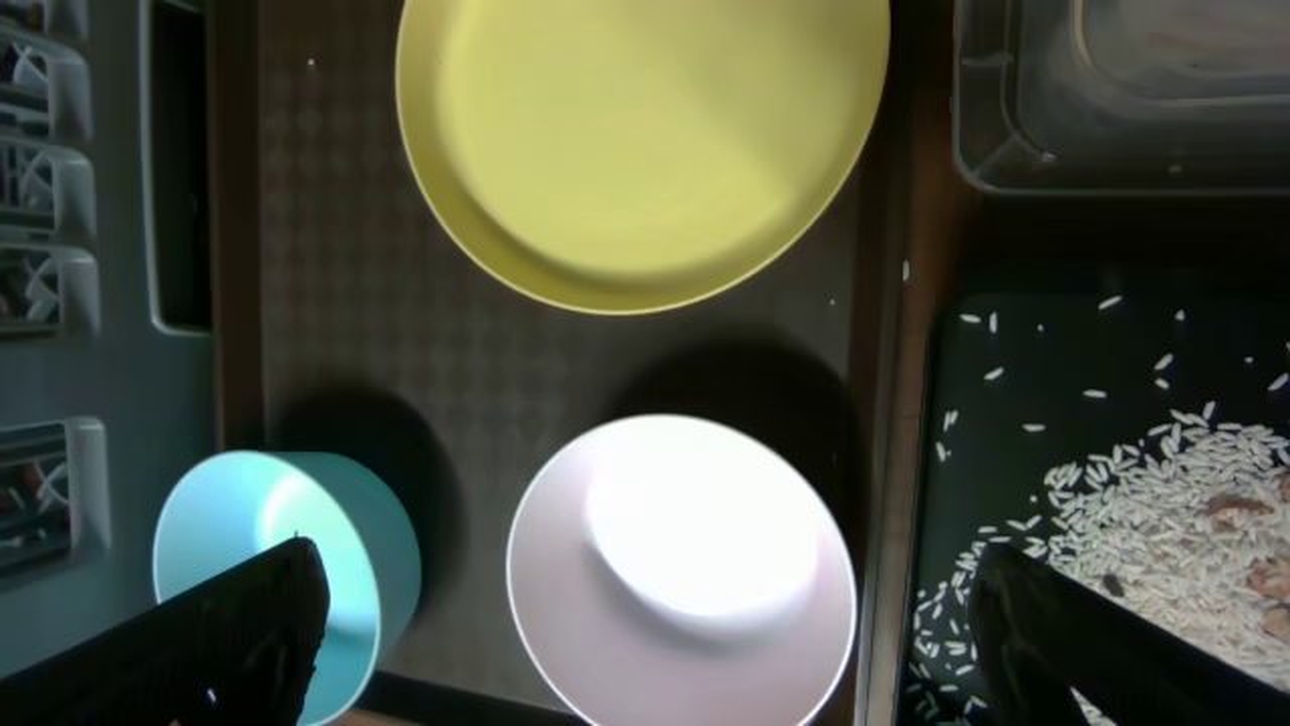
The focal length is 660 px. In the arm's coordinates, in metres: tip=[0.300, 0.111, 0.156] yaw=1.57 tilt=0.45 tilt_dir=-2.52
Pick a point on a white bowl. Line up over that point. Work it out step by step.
White bowl: pixel (660, 480)
Going straight down, the gripper lands at: (746, 441)
Offset right in the image ≈ -0.037 m
Offset up in the image ≈ -0.024 m
Image right, in the arm's axes = (cos(yaw), sin(yaw)) = (cos(1.57), sin(1.57)) = (0.001, 1.000)
Image up, in the arm's axes = (-sin(yaw), cos(yaw)) = (-1.000, 0.001)
Move = offset right * image right + offset up * image up = -0.037 * (0.001, 1.000) + (-0.024) * (-1.000, 0.001) = (0.024, -0.037) m
Goal = tip + move = (0.300, 0.111) + (0.024, -0.037) = (0.324, 0.074) m
Distance to move = sqrt(0.024^2 + (-0.037)^2) = 0.044 m
Already lined up (within 0.02 m)? 0.044 >= 0.02, so no
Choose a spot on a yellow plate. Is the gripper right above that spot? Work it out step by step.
Yellow plate: pixel (637, 130)
Going straight down, the gripper lands at: (746, 441)
Offset right in the image ≈ -0.047 m
Offset up in the image ≈ 0.113 m
Image right, in the arm's axes = (cos(yaw), sin(yaw)) = (cos(1.57), sin(1.57)) = (0.001, 1.000)
Image up, in the arm's axes = (-sin(yaw), cos(yaw)) = (-1.000, 0.001)
Move = offset right * image right + offset up * image up = -0.047 * (0.001, 1.000) + 0.113 * (-1.000, 0.001) = (-0.113, -0.047) m
Goal = tip + move = (0.300, 0.111) + (-0.113, -0.047) = (0.187, 0.064) m
Distance to move = sqrt((-0.113)^2 + (-0.047)^2) = 0.122 m
Lined up (within 0.02 m)? 0.122 >= 0.02, so no
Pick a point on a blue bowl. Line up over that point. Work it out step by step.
Blue bowl: pixel (252, 497)
Going straight down, the gripper lands at: (746, 441)
Offset right in the image ≈ -0.231 m
Offset up in the image ≈ -0.044 m
Image right, in the arm's axes = (cos(yaw), sin(yaw)) = (cos(1.57), sin(1.57)) = (0.001, 1.000)
Image up, in the arm's axes = (-sin(yaw), cos(yaw)) = (-1.000, 0.001)
Move = offset right * image right + offset up * image up = -0.231 * (0.001, 1.000) + (-0.044) * (-1.000, 0.001) = (0.044, -0.231) m
Goal = tip + move = (0.300, 0.111) + (0.044, -0.231) = (0.344, -0.120) m
Distance to move = sqrt(0.044^2 + (-0.231)^2) = 0.235 m
Already lined up (within 0.02 m)? 0.235 >= 0.02, so no
